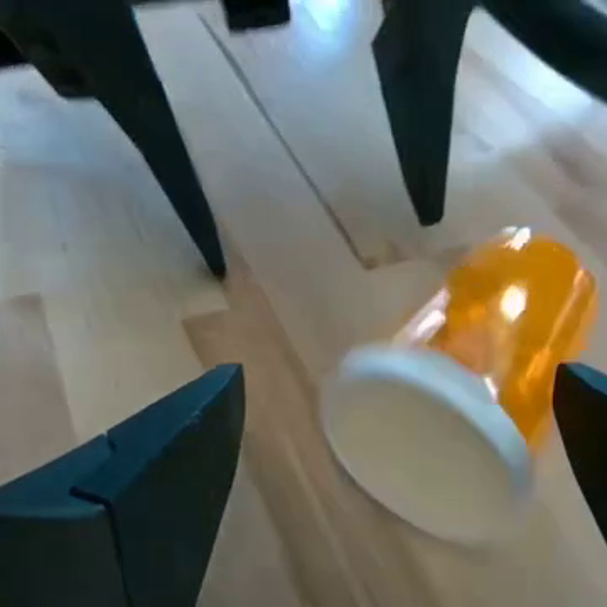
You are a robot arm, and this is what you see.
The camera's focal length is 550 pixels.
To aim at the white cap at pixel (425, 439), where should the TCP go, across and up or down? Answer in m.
0.001 metres to the right and 0.005 metres down
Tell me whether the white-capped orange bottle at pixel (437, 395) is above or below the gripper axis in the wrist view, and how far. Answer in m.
0.007 metres up
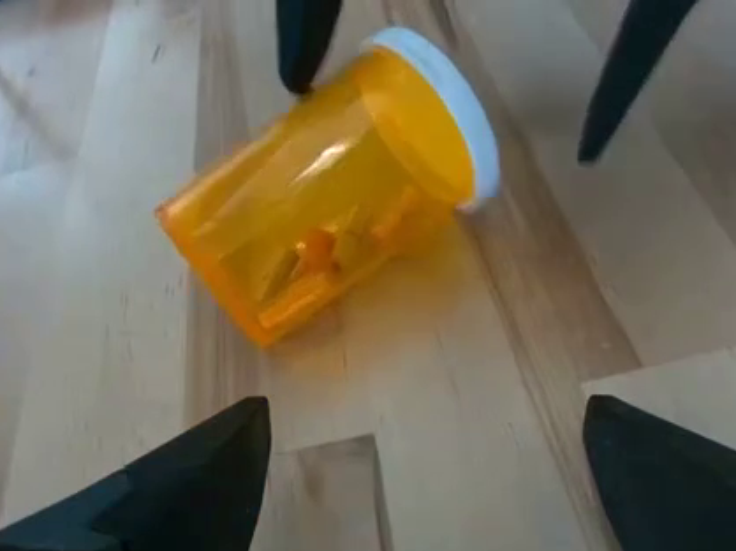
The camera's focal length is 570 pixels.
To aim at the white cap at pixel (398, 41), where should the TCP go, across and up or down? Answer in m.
0.006 metres to the left and 0.070 metres up
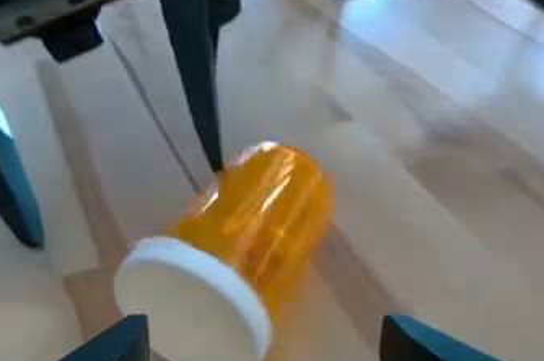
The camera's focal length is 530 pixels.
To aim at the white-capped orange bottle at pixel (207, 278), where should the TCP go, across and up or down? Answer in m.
0.016 metres to the left and 0.006 metres up
